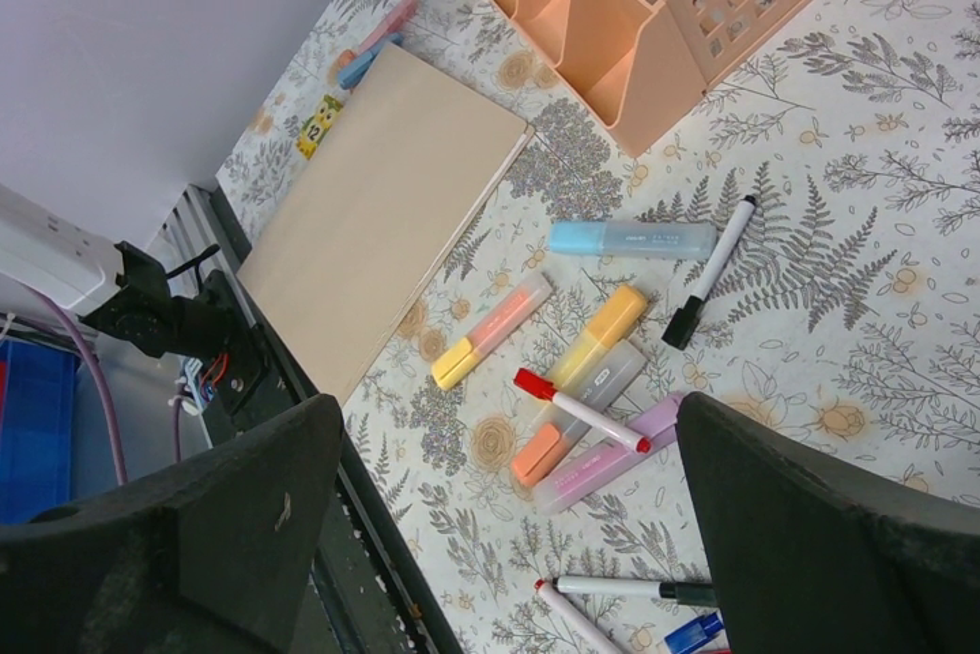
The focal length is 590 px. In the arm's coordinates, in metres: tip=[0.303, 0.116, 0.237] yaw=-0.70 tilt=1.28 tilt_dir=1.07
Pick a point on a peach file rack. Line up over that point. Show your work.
Peach file rack: pixel (640, 53)
Spot straight below the gripper: (742, 479)
Offset right in the picture ≈ -0.008 m
Offset up in the picture ≈ 0.246 m
Picture right, in the arm's axes = (cos(yaw), sin(yaw)) = (cos(-0.70), sin(-0.70)) = (0.765, -0.644)
Picture up, in the arm's axes = (-sin(yaw), cos(yaw)) = (0.644, 0.765)
Move = offset right * picture right + offset up * picture up = -0.008 * (0.765, -0.644) + 0.246 * (0.644, 0.765) = (0.152, 0.193) m
New position = tip + move = (0.303, 0.116) + (0.152, 0.193) = (0.455, 0.309) m
Distance to move = sqrt(0.152^2 + 0.193^2) = 0.246 m
Lined up to begin with (within 0.02 m)? 0.246 >= 0.02, so no
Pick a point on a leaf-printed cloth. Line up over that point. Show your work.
Leaf-printed cloth: pixel (889, 339)
Spot straight below the gripper: (742, 479)
Offset right in the picture ≈ 0.084 m
Offset up in the picture ≈ 0.066 m
Picture right, in the arm's axes = (cos(yaw), sin(yaw)) = (cos(-0.70), sin(-0.70)) = (0.765, -0.644)
Picture up, in the arm's axes = (-sin(yaw), cos(yaw)) = (0.644, 0.765)
Move = offset right * picture right + offset up * picture up = 0.084 * (0.765, -0.644) + 0.066 * (0.644, 0.765) = (0.107, -0.004) m
New position = tip + move = (0.303, 0.116) + (0.107, -0.004) = (0.410, 0.112) m
Distance to move = sqrt(0.107^2 + (-0.004)^2) = 0.107 m
Lined up to begin with (within 0.02 m)? 0.107 >= 0.02, so no
